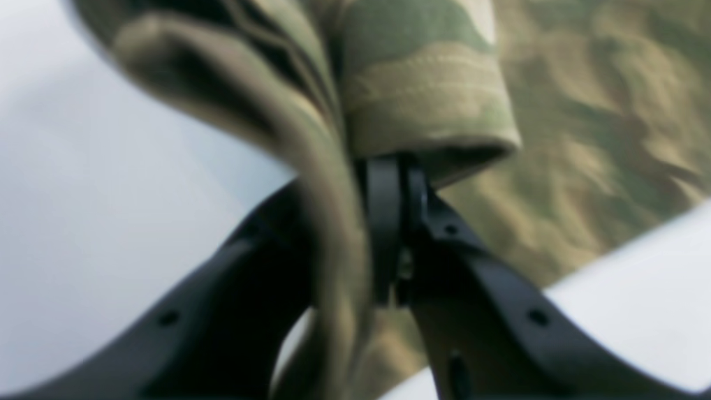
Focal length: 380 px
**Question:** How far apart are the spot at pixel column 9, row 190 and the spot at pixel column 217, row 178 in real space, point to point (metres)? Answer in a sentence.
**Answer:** The distance of the spot at pixel column 9, row 190 from the spot at pixel column 217, row 178 is about 0.087 m.

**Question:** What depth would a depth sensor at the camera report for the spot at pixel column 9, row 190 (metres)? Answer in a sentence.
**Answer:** The spot at pixel column 9, row 190 sits 0.162 m from the camera.

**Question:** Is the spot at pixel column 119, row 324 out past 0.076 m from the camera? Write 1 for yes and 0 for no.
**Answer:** 1

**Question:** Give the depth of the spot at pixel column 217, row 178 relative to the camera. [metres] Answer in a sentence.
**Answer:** The range from the camera to the spot at pixel column 217, row 178 is 0.172 m.

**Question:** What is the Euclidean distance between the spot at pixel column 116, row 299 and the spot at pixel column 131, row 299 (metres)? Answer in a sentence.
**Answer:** The real-world distance between the spot at pixel column 116, row 299 and the spot at pixel column 131, row 299 is approximately 0.006 m.

